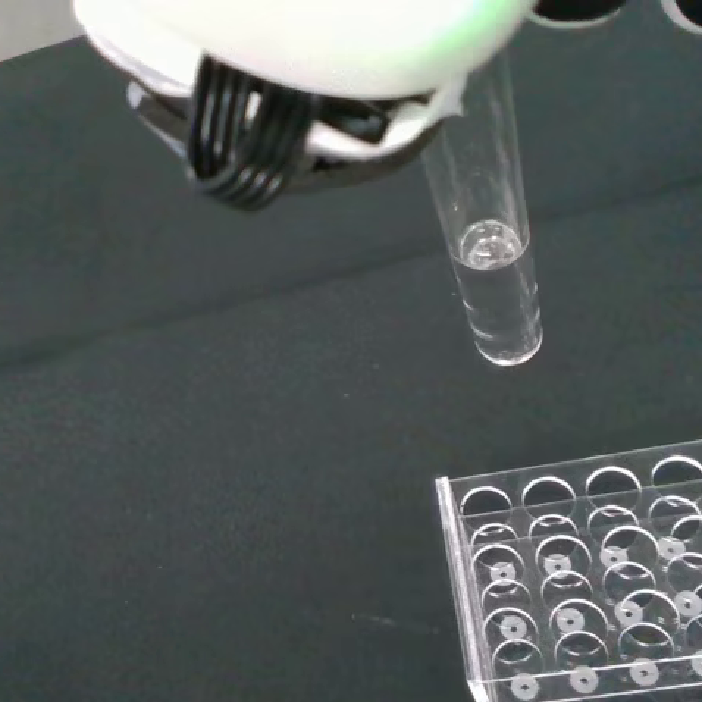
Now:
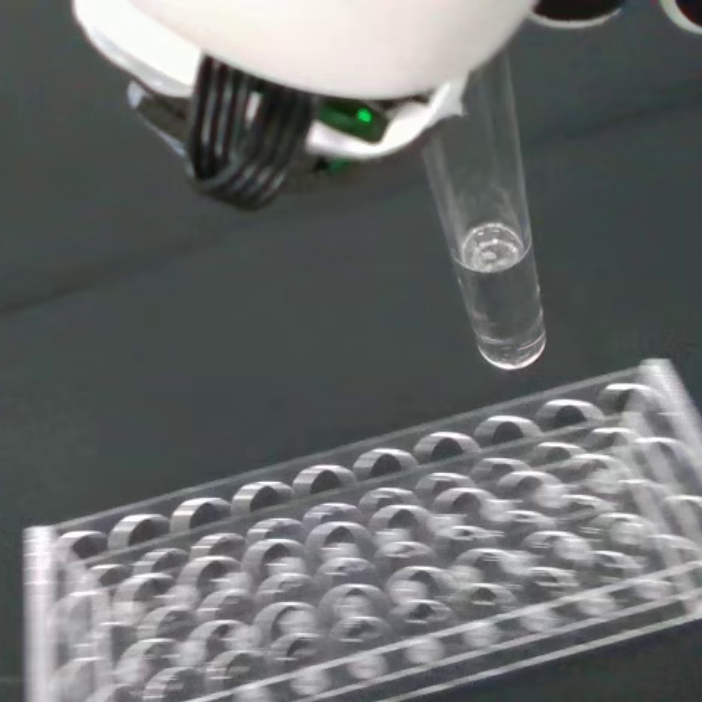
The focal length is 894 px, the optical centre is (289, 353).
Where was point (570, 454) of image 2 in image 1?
out of view
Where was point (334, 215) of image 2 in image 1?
[694, 188]
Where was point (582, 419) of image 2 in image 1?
out of view
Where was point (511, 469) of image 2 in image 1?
out of view
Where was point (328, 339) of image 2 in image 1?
[694, 318]
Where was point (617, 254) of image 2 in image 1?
out of view
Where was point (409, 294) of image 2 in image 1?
out of view
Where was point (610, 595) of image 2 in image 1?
out of view
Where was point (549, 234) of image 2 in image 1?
out of view
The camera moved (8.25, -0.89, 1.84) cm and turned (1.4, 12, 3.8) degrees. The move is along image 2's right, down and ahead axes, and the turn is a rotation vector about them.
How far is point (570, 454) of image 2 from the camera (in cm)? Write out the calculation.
In image 1: out of view, so can't triangulate
Depth by eye: about 40.7 cm
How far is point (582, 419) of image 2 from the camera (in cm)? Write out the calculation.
In image 1: out of view, so can't triangulate
Depth by eye: about 41.4 cm
